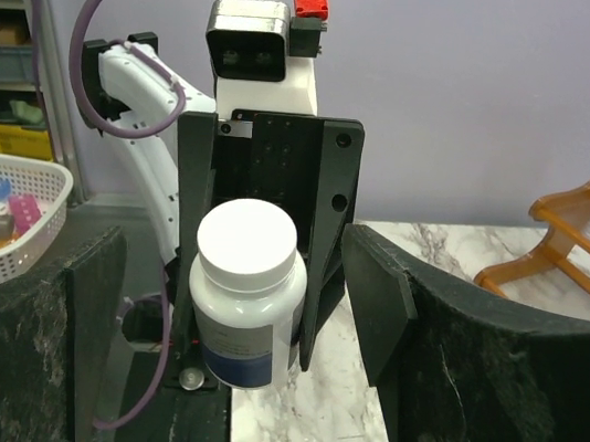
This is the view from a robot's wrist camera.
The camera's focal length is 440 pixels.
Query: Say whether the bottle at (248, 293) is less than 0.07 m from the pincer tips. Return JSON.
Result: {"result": true}
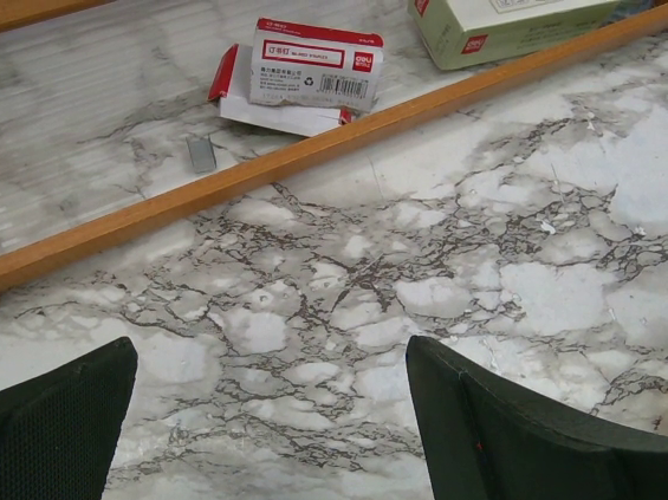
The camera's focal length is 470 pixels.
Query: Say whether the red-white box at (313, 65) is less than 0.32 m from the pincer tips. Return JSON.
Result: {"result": true}
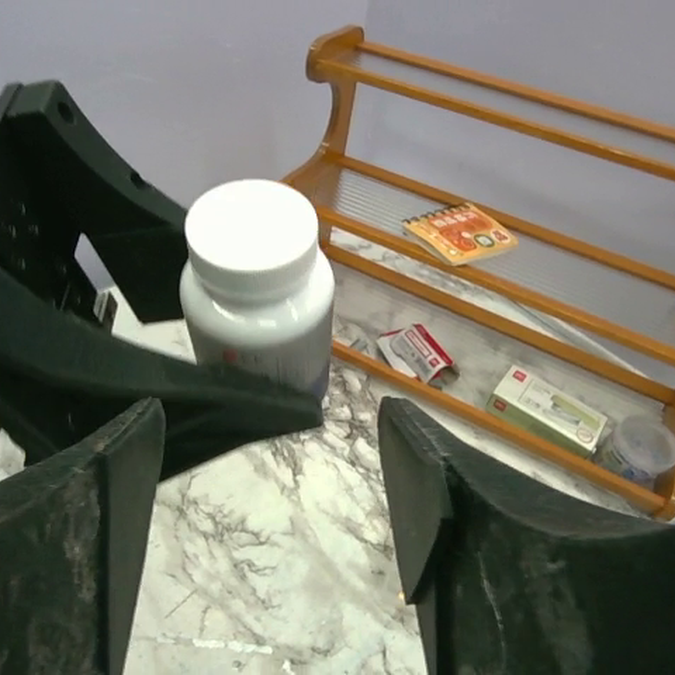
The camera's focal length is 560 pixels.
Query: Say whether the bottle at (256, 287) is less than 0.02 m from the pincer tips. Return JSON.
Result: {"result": false}
